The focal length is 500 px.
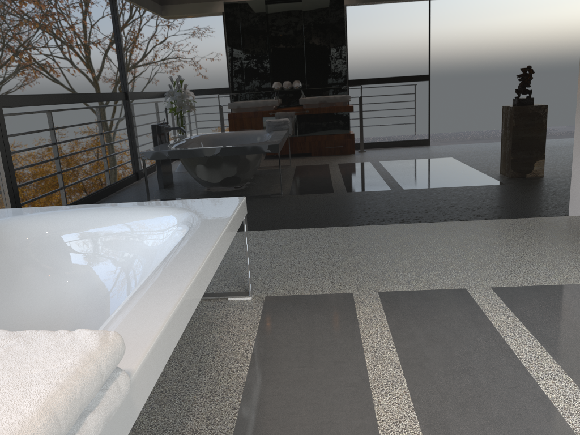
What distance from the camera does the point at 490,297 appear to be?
2322 millimetres

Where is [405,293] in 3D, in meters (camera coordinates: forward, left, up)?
(2.43, -0.56, -0.39)

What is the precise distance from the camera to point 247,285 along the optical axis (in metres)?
2.65

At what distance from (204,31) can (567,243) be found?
105 inches

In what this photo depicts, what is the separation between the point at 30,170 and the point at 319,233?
215 cm

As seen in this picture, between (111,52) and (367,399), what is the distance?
288 cm

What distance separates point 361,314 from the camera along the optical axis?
2240mm

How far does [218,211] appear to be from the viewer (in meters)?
2.14

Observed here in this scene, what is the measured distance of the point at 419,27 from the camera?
330 cm

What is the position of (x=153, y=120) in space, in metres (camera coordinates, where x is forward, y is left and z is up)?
(3.53, 0.96, 0.65)

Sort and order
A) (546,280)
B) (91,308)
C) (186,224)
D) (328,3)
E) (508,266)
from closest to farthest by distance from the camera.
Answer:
(186,224) < (91,308) < (546,280) < (508,266) < (328,3)

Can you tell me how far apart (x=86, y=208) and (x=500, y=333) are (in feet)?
6.25

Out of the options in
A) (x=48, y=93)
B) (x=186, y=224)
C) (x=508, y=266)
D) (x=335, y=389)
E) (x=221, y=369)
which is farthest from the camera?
(x=48, y=93)

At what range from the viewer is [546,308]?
7.16 ft

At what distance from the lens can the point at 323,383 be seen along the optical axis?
1734 millimetres

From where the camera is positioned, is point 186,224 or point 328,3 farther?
point 328,3

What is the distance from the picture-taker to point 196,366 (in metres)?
1.89

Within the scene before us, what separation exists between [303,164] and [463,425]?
2326mm

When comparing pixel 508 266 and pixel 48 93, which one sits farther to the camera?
pixel 48 93

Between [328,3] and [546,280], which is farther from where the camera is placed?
[328,3]

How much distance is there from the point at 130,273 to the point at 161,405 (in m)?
0.76

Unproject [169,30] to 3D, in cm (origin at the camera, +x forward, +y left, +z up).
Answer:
(338, 81, 123)

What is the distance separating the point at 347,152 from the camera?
3520mm
